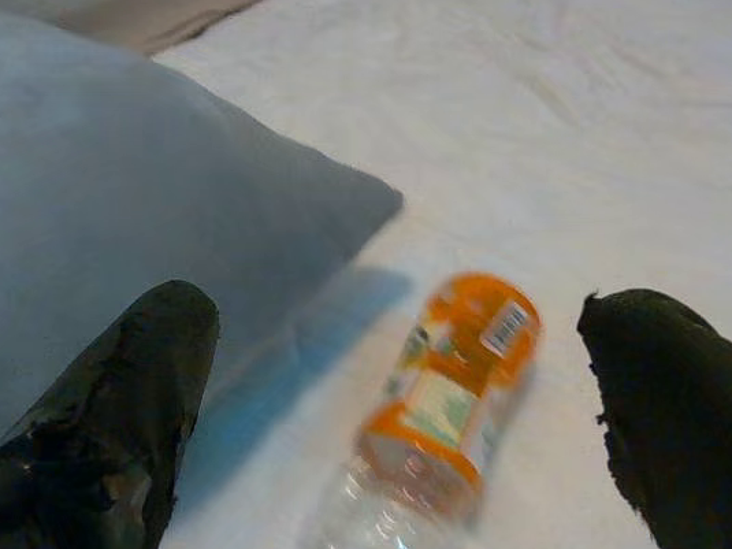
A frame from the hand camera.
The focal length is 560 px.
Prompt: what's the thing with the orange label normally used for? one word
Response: drinking

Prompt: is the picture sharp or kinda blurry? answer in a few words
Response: kinda blurry

Prompt: What's the straight distance from the bottle near 437,422 over to the spot at 216,266? Use a full sentence.
Response: The straight-line distance between the bottle near 437,422 and the spot at 216,266 is 10.0 cm.

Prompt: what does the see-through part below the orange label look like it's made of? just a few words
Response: clear plastic

